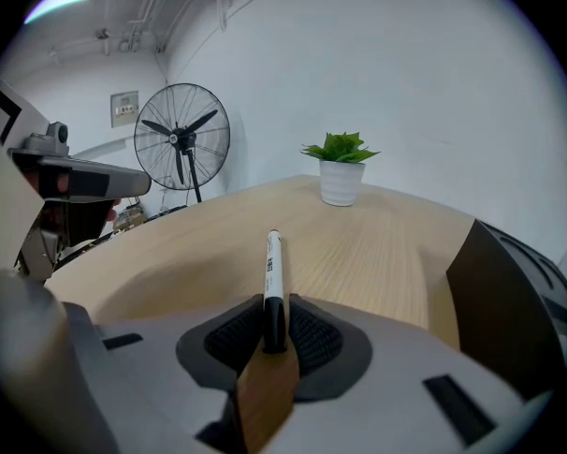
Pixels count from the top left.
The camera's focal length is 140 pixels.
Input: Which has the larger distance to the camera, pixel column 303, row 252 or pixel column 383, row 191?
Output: Pixel column 383, row 191.
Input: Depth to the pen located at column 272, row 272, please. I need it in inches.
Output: About 5.0 in.
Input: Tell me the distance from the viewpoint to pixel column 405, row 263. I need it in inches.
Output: About 5.7 in.
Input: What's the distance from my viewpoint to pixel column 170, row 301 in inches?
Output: About 4.2 in.
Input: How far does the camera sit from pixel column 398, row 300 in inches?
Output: About 4.2 in.
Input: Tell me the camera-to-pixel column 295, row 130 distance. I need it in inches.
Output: About 24.6 in.
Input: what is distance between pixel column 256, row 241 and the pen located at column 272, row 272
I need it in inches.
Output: About 3.0 in.
